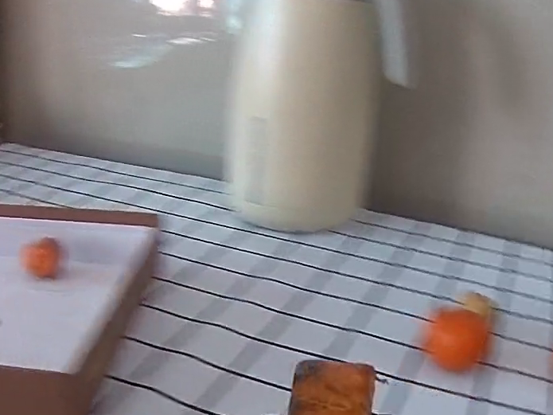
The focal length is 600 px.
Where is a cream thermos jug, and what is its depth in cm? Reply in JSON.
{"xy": [325, 26], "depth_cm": 46.7}
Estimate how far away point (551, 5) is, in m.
0.50
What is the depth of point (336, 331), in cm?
39.8
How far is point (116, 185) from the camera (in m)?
0.62
